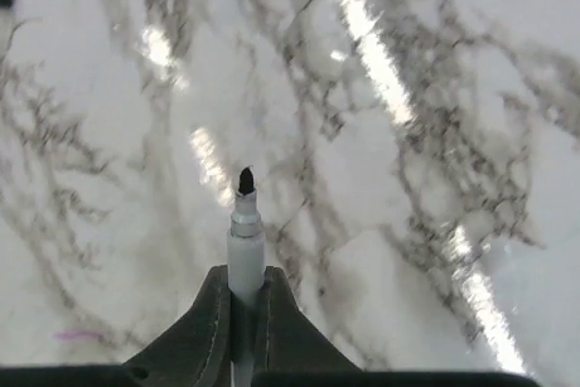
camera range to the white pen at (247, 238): 4 in
